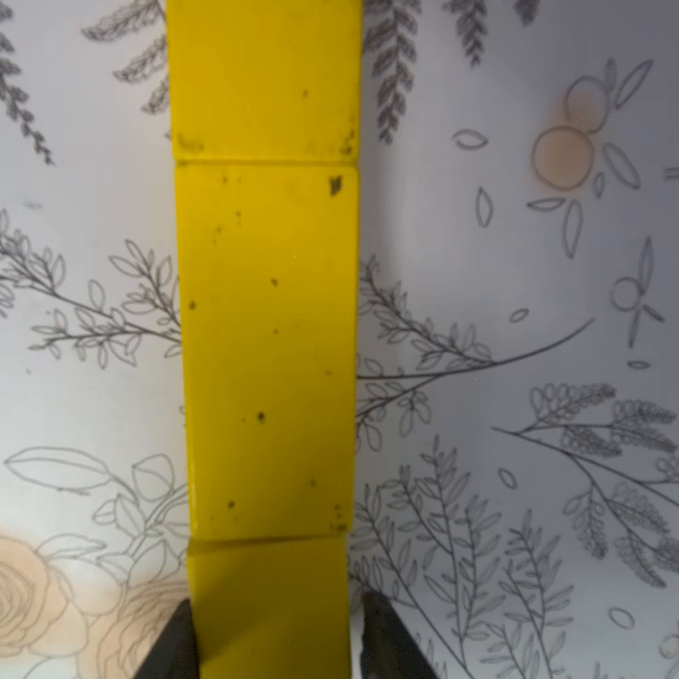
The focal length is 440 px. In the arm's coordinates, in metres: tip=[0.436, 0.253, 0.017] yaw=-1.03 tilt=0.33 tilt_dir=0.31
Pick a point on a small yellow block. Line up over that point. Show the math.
Small yellow block: pixel (269, 594)
Where the gripper would land: (280, 620)
Offset right in the picture: about -0.003 m
Offset up in the picture: about 0.013 m
Picture right, in the arm's axes = (cos(yaw), sin(yaw)) = (cos(-1.03), sin(-1.03)) = (0.515, -0.857)
Picture up, in the arm's axes = (-sin(yaw), cos(yaw)) = (0.857, 0.515)
Move = offset right * picture right + offset up * picture up = -0.003 * (0.515, -0.857) + 0.013 * (0.857, 0.515) = (0.010, 0.009) m
Goal = tip + move = (0.436, 0.253) + (0.010, 0.009) = (0.446, 0.262) m
Length of the move = sqrt(0.010^2 + 0.009^2) = 0.013 m
Lined up already (within 0.02 m)? 0.013 < 0.02, so yes
